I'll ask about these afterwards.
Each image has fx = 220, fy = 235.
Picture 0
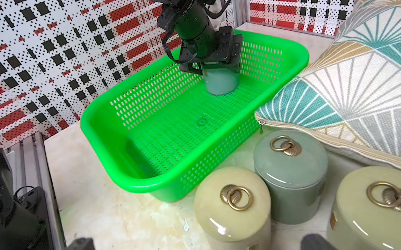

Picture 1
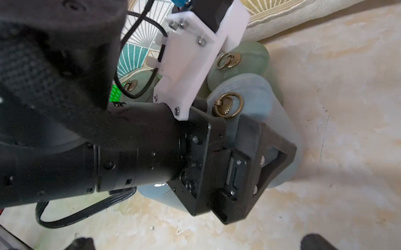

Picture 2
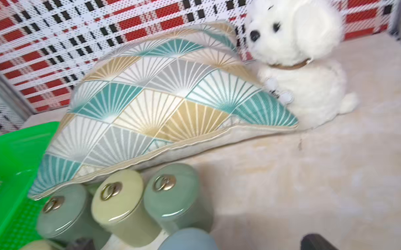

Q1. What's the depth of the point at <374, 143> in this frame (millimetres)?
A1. 360

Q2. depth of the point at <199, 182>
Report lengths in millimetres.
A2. 292

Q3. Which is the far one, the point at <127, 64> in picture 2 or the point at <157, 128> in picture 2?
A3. point at <127, 64> in picture 2

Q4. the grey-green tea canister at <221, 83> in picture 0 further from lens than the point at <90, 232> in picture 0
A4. yes

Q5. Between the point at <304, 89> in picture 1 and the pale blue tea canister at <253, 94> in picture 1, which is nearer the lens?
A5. pale blue tea canister at <253, 94> in picture 1

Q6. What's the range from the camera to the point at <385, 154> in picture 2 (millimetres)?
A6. 343

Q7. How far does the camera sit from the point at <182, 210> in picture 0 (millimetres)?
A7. 332

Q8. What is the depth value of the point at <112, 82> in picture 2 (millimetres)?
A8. 385

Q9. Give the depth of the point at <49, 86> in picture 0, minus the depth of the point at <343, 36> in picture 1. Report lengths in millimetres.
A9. 211

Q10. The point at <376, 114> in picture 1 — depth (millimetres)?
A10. 254

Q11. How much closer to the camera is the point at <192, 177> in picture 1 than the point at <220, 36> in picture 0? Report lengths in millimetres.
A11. 264

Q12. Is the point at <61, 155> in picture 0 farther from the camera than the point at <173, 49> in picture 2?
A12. yes

